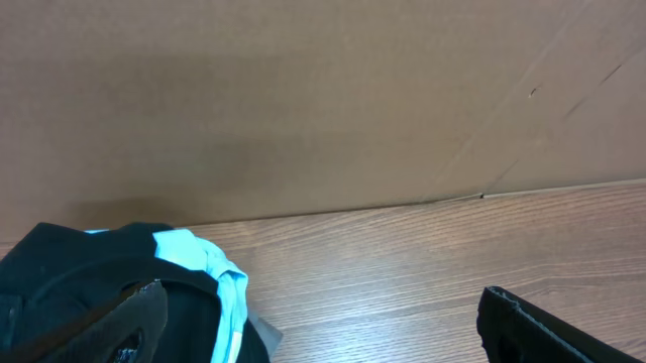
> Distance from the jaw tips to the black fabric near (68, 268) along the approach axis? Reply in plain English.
Projected onto the approach axis, the distance from the fingertips to the black fabric near (68, 268) comes to 12.5 centimetres.
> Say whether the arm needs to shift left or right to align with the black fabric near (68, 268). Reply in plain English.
Horizontally, the black fabric near (68, 268) is offset from the gripper to the left.
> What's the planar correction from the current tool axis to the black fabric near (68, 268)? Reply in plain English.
To center the black fabric near (68, 268) on the tool axis, the gripper moves 19.9 centimetres to the left and 9.9 centimetres down.
